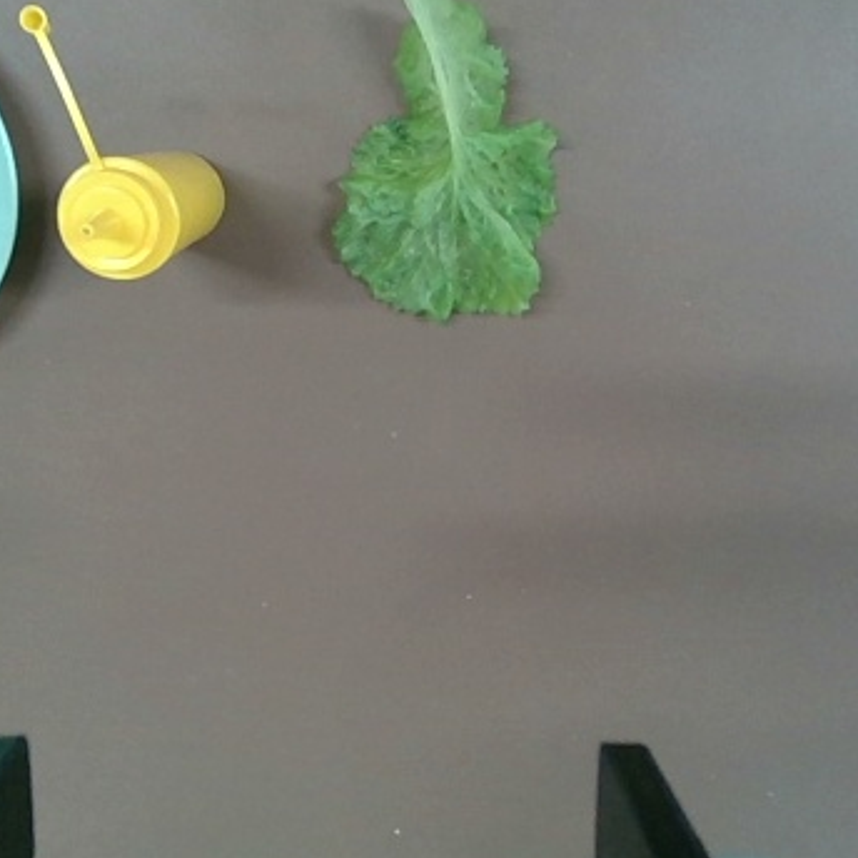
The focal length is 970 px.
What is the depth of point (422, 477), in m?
0.55
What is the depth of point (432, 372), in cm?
53.5
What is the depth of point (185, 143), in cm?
50.0
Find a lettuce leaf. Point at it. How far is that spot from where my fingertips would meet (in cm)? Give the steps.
Where the fingertips would meet: at (324, 764), depth ≈ 16.4 cm
Lettuce leaf: at (445, 215), depth ≈ 49.5 cm
Forward = object depth - fingertip depth = 49.5 - 16.4 = 33.1 cm
Right of the fingertips ≈ 4.0 cm
Down from the fingertips ≈ -16.1 cm
Total distance = √(forward² + right² + down²) = √(33.1² + 4.0² + (-16.1)²) = 37.0 cm
